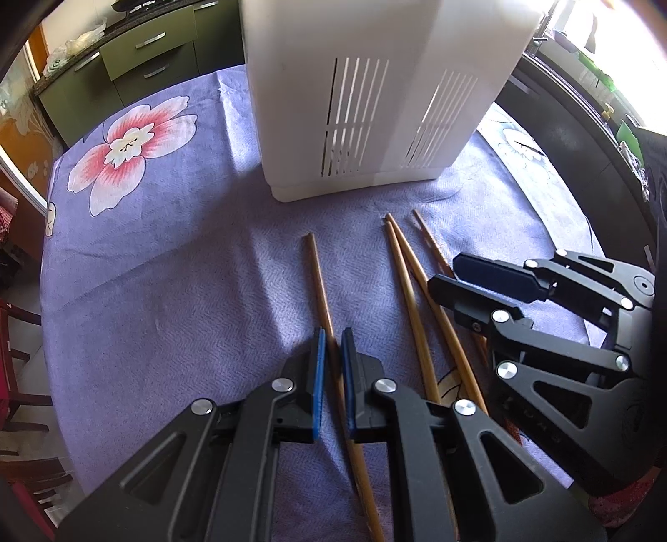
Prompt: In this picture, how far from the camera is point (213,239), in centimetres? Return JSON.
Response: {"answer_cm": 14.3}

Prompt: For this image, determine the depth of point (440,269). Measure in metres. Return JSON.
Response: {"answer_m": 0.152}

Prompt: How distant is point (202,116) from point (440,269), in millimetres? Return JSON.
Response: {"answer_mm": 243}

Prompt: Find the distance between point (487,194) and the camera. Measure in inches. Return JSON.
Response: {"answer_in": 7.2}

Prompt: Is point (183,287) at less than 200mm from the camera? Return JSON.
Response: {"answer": true}

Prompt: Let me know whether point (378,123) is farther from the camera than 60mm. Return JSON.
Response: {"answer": true}

